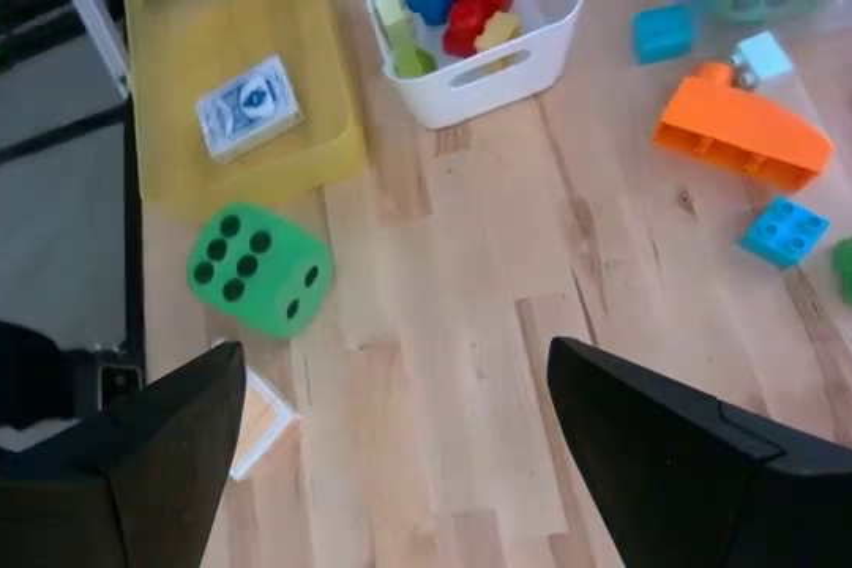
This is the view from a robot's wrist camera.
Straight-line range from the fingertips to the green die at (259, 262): 257 millimeters.
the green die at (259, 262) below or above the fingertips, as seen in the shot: Above.
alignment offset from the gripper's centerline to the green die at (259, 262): Left 79 millimeters and down 56 millimeters.
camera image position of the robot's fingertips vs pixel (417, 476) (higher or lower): Higher.
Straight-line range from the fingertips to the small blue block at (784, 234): 325 millimeters.
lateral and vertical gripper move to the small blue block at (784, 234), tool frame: Right 250 millimeters and down 27 millimeters.
